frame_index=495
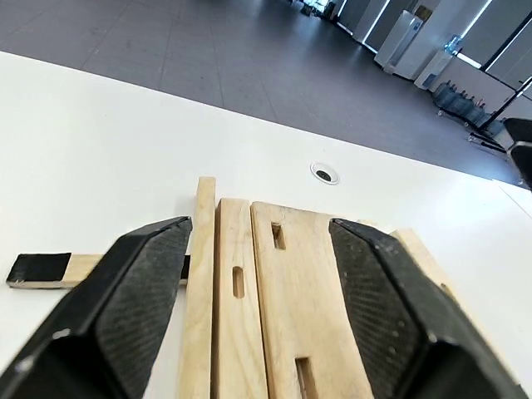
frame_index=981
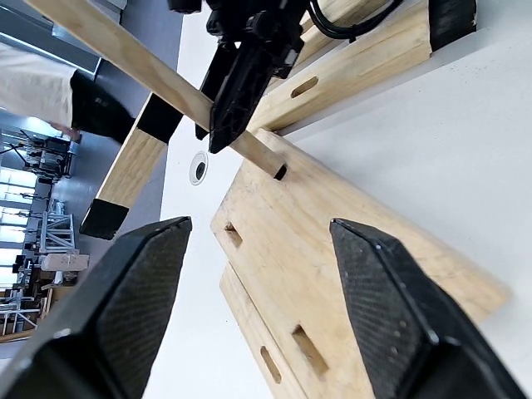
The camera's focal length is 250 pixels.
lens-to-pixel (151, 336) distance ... 9.9 centimeters
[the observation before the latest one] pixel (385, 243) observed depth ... 6.8 centimeters
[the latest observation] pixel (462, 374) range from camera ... 7.7 centimeters
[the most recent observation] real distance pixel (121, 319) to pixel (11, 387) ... 3.3 centimeters
